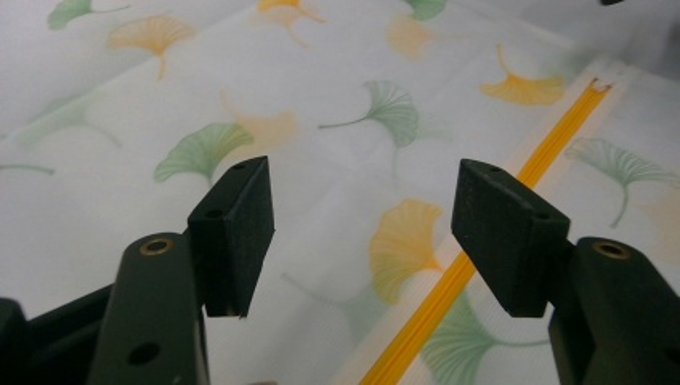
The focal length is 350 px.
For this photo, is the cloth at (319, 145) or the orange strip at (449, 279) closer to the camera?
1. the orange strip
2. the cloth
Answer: 1
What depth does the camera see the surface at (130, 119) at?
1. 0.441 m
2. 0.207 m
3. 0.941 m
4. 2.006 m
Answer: 2
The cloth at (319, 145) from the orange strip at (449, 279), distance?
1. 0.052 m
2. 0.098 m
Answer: 2
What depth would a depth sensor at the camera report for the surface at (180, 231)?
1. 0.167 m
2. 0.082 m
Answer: 1
